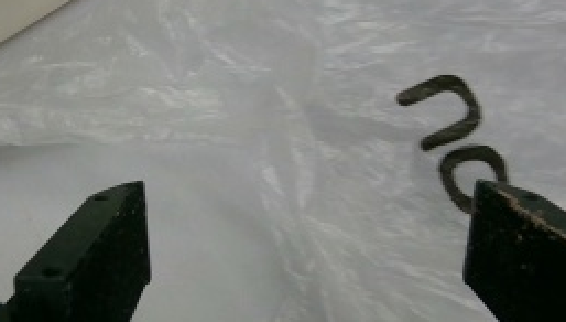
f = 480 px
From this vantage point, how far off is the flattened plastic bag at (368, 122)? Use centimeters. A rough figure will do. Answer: 19 cm
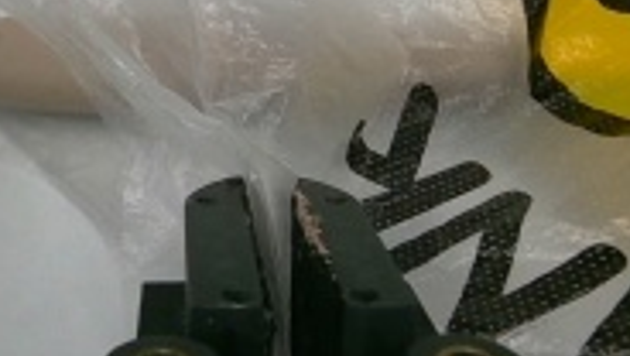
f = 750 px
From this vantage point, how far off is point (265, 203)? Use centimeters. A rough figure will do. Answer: 10 cm
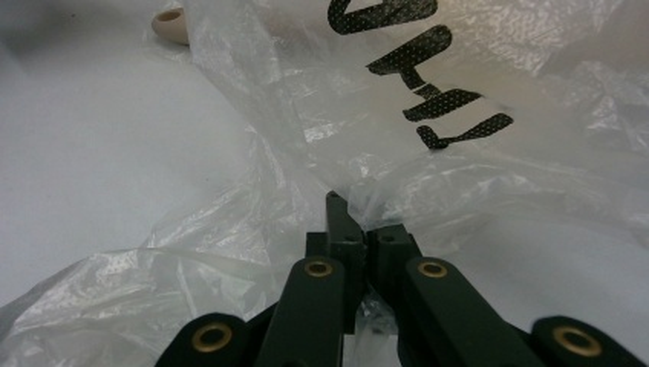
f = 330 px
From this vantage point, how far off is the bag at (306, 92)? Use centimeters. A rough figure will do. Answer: 15 cm
